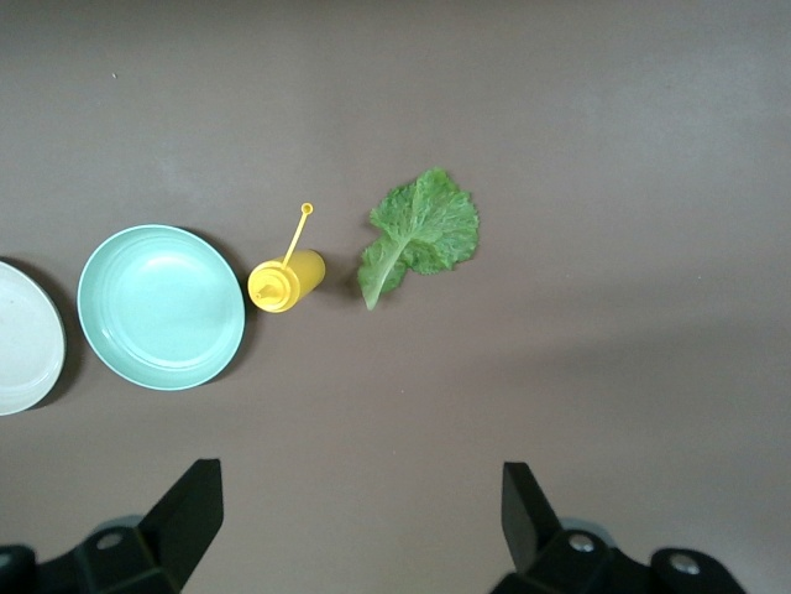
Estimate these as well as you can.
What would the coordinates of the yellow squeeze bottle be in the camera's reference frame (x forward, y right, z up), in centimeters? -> (42.3, -10.0, 1.8)
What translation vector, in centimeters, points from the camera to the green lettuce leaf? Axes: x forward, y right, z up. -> (53.9, 3.2, 8.9)
